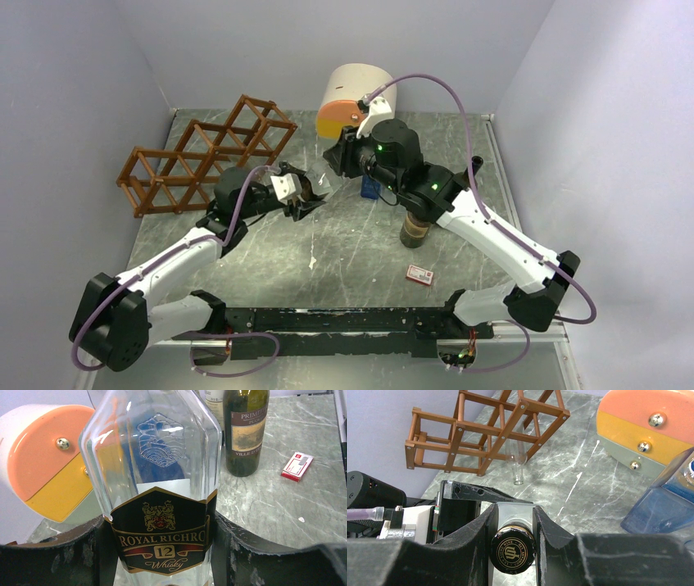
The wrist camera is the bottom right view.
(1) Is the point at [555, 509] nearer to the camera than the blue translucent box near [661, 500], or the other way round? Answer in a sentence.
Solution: The closer one is the blue translucent box near [661, 500].
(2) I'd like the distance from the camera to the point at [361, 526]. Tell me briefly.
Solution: Somewhere near 22.3 cm.
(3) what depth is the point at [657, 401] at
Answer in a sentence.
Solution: Its depth is about 26.1 cm.
